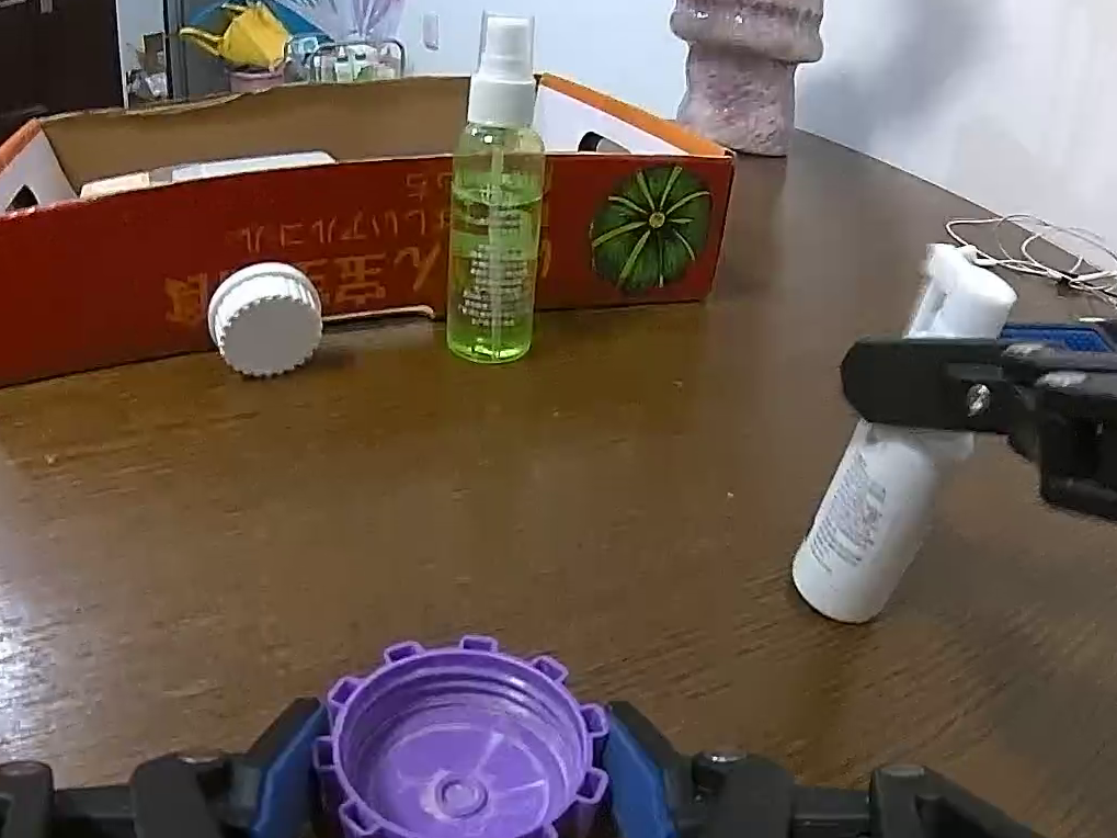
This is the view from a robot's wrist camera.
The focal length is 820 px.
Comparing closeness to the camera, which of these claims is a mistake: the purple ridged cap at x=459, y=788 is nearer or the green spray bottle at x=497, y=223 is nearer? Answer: the green spray bottle is nearer
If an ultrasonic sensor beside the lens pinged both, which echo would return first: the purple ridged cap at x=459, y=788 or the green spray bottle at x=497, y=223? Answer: the purple ridged cap
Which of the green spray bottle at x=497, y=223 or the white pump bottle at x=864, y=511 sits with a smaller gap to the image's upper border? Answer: the green spray bottle
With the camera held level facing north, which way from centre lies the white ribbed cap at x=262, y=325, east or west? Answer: west
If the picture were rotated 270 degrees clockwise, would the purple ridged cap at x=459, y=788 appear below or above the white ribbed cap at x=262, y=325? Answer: above
